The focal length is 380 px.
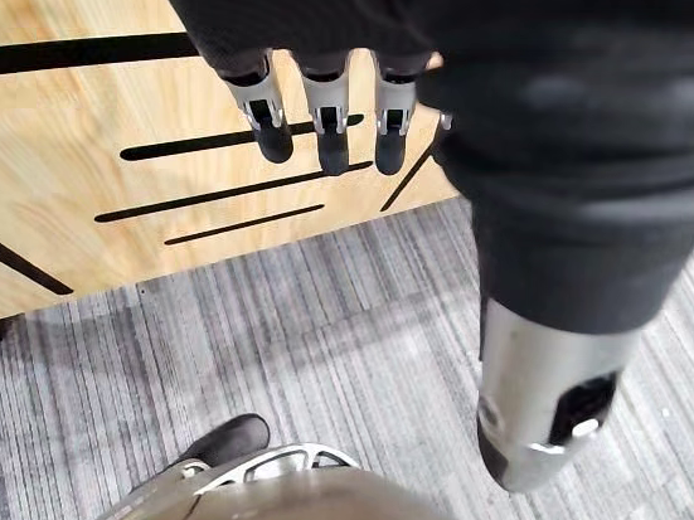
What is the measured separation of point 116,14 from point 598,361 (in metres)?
0.264

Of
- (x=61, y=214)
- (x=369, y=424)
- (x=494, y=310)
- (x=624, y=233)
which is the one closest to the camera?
(x=624, y=233)

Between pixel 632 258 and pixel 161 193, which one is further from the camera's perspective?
pixel 161 193

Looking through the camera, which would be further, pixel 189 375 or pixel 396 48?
pixel 189 375

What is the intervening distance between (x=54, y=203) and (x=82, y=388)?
1.266 ft

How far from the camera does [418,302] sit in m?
0.746

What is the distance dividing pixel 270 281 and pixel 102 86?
483mm

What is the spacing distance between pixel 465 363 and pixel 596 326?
70.5 centimetres

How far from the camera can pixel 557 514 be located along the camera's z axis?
65.5 centimetres

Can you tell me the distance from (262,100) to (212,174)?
254mm

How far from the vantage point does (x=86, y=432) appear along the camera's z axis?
22.83 inches

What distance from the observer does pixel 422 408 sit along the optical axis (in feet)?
2.216

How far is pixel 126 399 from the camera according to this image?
60.3 cm

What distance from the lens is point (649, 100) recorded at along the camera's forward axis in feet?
0.149

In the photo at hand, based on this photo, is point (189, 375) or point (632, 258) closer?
point (632, 258)

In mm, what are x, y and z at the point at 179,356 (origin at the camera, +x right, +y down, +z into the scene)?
(-270, 158, 636)

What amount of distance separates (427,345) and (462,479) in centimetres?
23.0

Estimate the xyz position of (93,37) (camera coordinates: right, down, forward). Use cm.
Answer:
(-13.6, -12.0, 21.4)

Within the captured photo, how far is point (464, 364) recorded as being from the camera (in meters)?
0.719

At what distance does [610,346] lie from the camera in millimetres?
69

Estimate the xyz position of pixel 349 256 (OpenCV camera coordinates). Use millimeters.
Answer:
(6, -7, 753)

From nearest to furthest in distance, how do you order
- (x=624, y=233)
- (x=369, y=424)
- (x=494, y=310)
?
(x=624, y=233), (x=494, y=310), (x=369, y=424)

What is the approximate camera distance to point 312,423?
636mm
